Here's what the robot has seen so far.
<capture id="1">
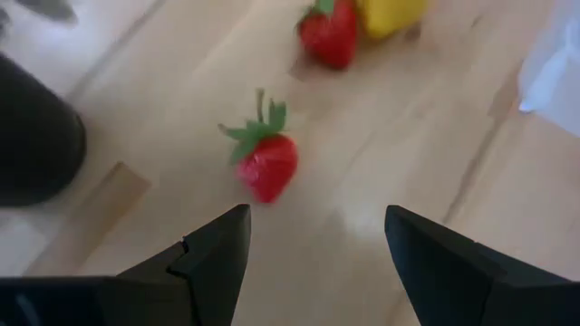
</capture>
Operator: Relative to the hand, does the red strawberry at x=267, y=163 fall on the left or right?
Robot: left
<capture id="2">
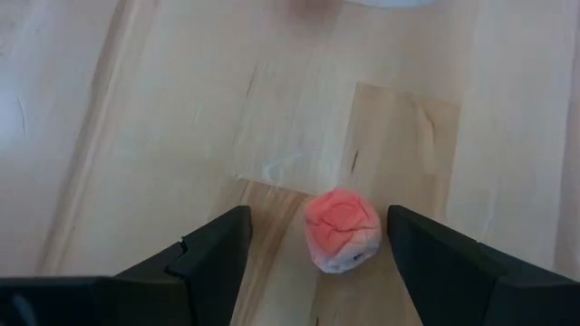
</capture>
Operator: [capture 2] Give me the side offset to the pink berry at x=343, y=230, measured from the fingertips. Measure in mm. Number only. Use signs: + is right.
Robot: 6
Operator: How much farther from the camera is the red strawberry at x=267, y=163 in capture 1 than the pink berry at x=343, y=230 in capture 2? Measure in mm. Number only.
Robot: 47
